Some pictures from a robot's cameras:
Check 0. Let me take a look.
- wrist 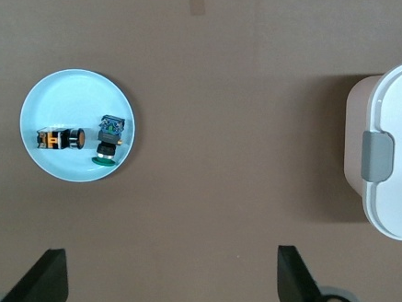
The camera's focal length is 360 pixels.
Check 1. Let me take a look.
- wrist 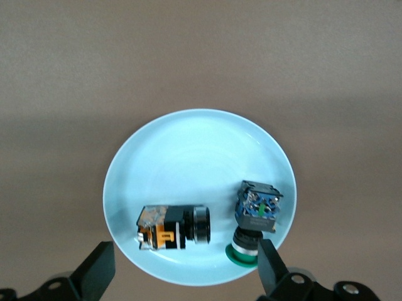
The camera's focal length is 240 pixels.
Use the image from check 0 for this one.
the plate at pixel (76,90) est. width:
186 millimetres.
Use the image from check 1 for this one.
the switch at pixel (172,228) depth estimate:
219 millimetres.
